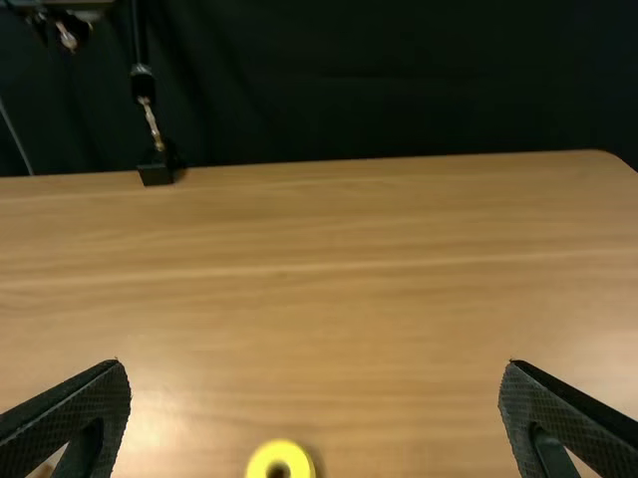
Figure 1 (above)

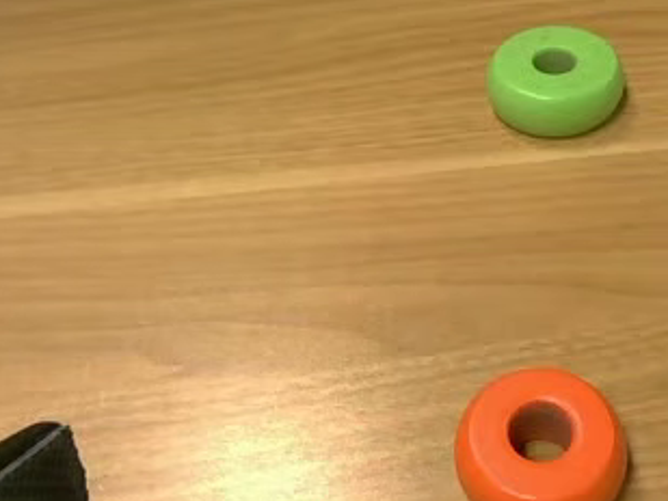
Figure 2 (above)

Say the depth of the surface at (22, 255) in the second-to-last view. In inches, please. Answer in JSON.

{"result_in": 19}

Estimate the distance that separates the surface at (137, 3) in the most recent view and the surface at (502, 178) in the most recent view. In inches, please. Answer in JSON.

{"result_in": 9}

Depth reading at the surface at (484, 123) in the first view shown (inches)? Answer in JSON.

{"result_in": 26}

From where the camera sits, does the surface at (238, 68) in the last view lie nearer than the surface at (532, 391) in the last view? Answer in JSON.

{"result": false}

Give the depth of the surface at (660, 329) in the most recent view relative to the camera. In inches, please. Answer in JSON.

{"result_in": 10}

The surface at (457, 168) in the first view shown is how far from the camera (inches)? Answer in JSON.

{"result_in": 23}

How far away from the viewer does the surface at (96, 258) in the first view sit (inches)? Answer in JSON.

{"result_in": 18}

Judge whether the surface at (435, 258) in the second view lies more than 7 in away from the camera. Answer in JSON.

{"result": true}

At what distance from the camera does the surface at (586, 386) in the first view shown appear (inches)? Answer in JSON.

{"result_in": 13}

